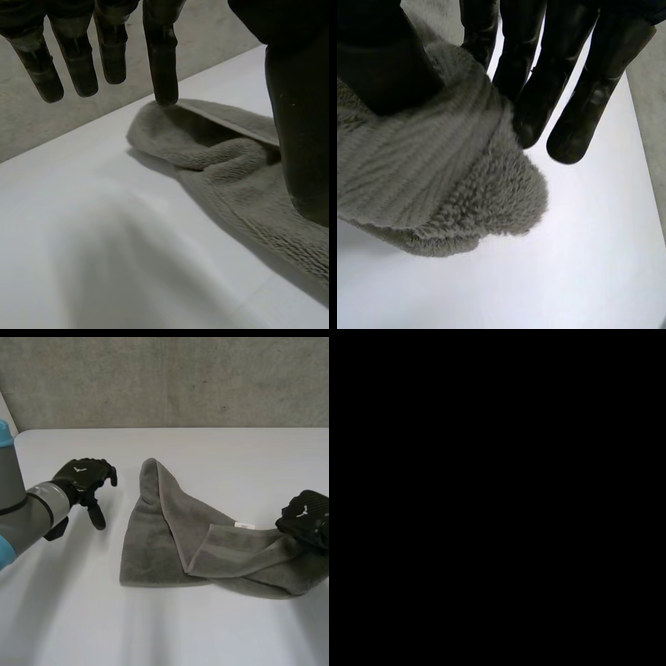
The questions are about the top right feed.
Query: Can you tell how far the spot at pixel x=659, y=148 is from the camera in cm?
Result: It's roughly 62.2 centimetres from the lens.
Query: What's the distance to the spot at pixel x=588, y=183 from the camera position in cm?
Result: The camera is 41.5 centimetres from the spot at pixel x=588, y=183.
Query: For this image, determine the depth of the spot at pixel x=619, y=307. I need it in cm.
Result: 42.4 centimetres.
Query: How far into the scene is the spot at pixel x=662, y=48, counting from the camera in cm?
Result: About 59.8 centimetres.
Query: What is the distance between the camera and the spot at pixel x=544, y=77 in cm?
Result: 11.9 centimetres or so.
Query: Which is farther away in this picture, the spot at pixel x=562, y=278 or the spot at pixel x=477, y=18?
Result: The spot at pixel x=562, y=278, it's more distant.
